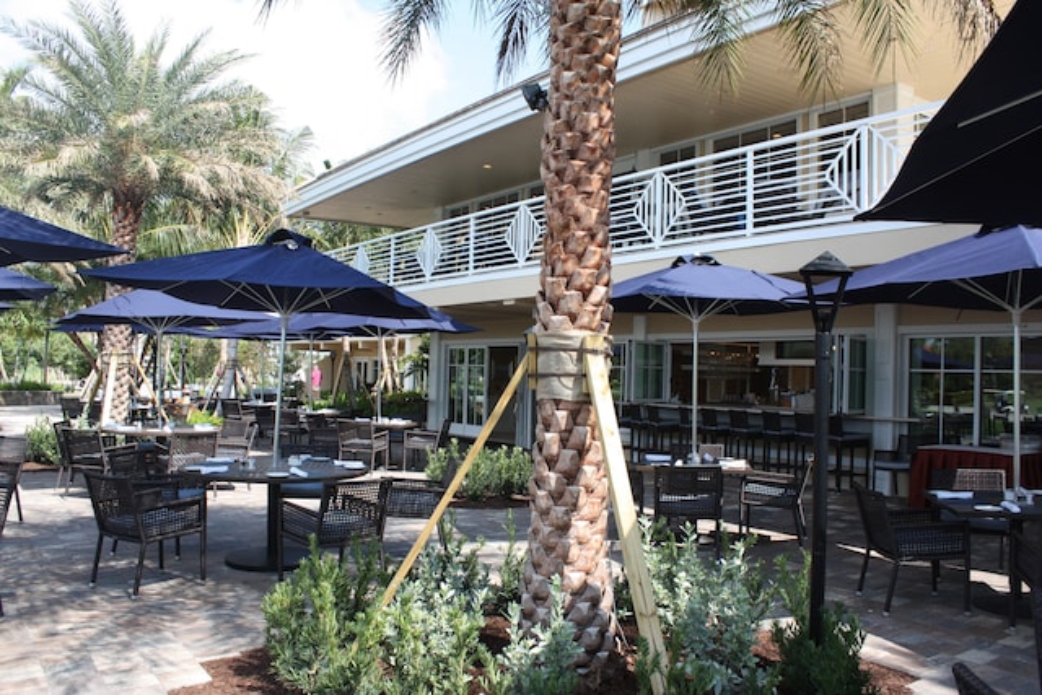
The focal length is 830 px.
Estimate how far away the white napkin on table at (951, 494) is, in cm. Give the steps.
Edges: (929, 492), (973, 493)
True span ~ 35.9 cm
Span in pixels = sqrt((973 - 929)**2 + (493 - 492)**2) = 44 px
Depth = focal length * true span / span in pixels = 830 * 35.9 / 44 = 677.2 cm
